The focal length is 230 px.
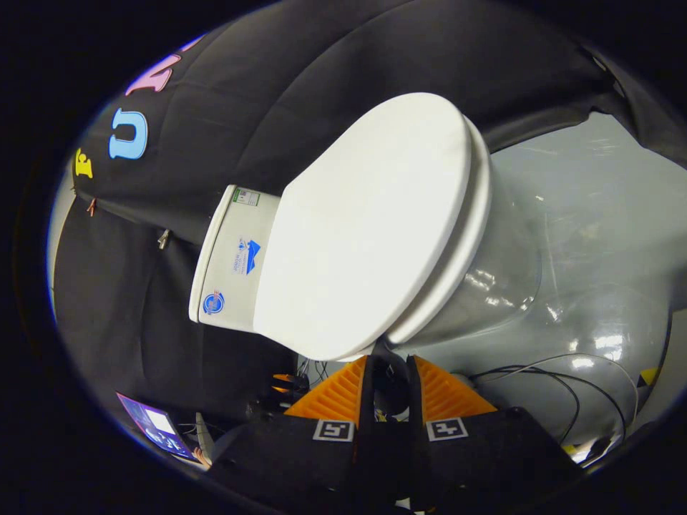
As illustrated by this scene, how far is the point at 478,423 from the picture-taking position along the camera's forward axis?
53 millimetres

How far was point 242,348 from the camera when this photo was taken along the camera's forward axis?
113.5 cm

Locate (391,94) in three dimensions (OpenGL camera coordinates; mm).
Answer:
(82, 434, -406)

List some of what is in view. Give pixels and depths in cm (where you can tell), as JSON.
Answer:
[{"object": "white cistern", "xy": [232, 265], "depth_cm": 45.8}, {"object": "small lit screen", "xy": [155, 423]}, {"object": "toilet lid", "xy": [371, 229]}, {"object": "glossy grey floor", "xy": [615, 214]}]

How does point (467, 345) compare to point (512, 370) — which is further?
point (467, 345)

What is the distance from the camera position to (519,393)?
0.225 metres

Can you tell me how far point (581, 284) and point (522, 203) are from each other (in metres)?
0.202

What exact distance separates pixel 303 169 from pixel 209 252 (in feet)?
1.375

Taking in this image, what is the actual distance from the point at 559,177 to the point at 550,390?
1.371 ft

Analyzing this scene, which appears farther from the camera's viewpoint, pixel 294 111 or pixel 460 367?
pixel 294 111

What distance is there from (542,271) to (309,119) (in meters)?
0.640

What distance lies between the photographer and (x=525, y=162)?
1.064ft

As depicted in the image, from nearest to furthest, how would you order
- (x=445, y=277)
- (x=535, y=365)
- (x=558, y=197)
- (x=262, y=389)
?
(x=445, y=277) < (x=535, y=365) < (x=558, y=197) < (x=262, y=389)

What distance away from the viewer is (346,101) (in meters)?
0.441

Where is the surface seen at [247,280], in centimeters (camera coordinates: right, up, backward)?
(-20.3, -5.3, -46.5)

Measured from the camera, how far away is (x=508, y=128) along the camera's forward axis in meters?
0.370

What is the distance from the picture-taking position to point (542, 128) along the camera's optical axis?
29.7cm

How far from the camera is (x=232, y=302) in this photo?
0.438 m
